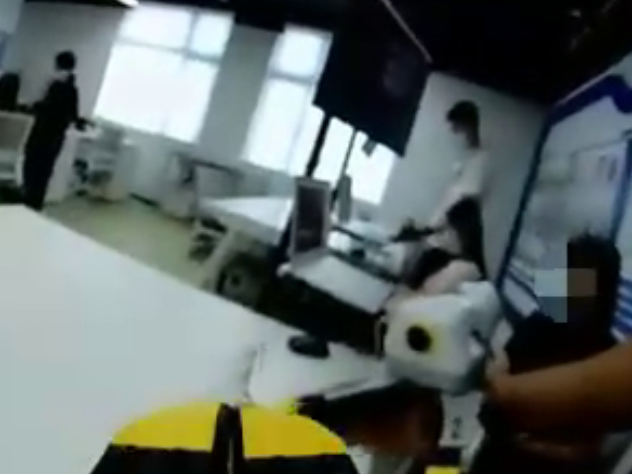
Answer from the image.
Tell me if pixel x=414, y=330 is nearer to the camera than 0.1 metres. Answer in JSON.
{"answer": false}
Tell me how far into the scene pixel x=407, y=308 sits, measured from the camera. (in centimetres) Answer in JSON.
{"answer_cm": 35.0}
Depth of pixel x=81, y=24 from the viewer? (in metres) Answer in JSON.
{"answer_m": 4.767}
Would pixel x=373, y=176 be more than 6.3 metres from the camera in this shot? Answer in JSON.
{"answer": false}
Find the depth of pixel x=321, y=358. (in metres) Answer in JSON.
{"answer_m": 0.964}
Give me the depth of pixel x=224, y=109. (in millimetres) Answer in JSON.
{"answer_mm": 4659}
